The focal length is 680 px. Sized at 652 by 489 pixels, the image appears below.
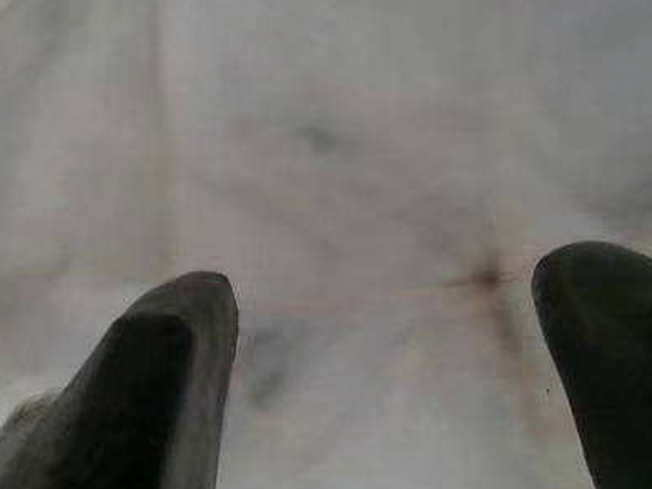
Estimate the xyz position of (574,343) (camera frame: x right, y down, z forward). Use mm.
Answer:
(31, 13, 87)

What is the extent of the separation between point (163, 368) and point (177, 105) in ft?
2.051

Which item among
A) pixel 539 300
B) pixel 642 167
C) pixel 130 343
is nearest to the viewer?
pixel 130 343

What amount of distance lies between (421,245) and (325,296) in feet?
0.359

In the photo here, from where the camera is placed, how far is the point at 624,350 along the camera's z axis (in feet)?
0.253

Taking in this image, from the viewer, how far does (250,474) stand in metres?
0.647

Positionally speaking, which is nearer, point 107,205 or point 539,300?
point 539,300

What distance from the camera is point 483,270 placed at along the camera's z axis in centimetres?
68.8

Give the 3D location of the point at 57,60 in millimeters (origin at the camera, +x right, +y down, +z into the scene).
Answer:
(-263, -180, 644)

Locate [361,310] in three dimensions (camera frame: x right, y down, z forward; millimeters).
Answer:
(35, 64, 665)

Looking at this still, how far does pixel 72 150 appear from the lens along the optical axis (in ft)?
2.106

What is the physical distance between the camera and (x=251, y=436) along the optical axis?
0.648m

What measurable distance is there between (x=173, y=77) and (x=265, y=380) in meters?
0.311

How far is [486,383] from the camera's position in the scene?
2.229ft

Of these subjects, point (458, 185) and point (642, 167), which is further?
point (642, 167)

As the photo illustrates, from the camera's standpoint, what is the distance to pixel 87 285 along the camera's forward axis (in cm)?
63.7

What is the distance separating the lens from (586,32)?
33.76 inches

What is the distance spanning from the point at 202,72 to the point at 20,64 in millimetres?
176

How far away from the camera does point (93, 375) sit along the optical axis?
0.066 metres

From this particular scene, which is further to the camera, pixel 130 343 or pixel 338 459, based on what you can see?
pixel 338 459

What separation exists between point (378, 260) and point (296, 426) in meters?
0.181

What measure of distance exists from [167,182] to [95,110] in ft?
0.325

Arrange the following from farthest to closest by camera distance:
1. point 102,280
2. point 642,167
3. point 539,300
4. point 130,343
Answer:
point 642,167 → point 102,280 → point 539,300 → point 130,343
